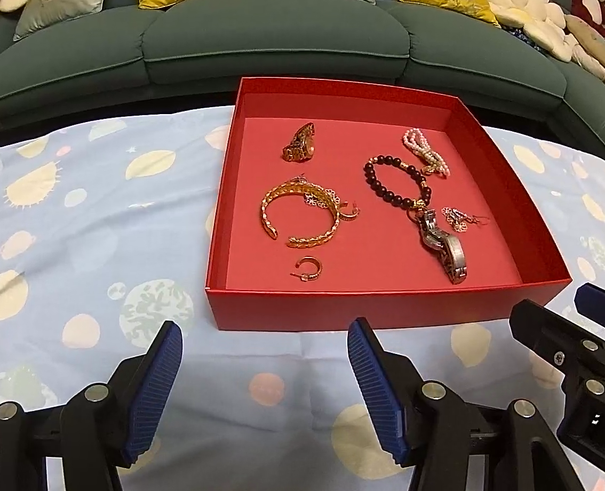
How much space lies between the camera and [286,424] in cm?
16.0

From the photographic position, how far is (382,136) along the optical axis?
332 mm

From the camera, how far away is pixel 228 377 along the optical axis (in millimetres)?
172

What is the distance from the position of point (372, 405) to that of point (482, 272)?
190 millimetres

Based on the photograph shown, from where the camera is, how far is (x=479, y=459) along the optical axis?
148mm

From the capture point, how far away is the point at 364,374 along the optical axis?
101 millimetres

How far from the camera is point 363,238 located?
0.243 m

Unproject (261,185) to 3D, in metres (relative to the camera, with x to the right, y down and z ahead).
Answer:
(-0.034, -0.050, 0.268)

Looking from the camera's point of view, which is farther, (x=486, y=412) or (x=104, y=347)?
(x=104, y=347)

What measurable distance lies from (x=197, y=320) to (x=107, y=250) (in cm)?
9.4

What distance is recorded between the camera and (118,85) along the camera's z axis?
2.319 ft

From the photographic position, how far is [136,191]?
0.254 metres

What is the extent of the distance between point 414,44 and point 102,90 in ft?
2.828

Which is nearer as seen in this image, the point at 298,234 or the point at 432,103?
the point at 298,234

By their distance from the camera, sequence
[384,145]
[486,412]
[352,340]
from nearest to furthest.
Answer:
1. [486,412]
2. [352,340]
3. [384,145]

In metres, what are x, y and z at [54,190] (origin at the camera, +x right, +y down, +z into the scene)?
(-0.236, -0.054, 0.250)

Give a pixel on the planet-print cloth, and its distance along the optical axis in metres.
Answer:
(50, 259), 0.204 metres

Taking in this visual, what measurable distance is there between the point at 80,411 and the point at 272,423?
0.397 ft
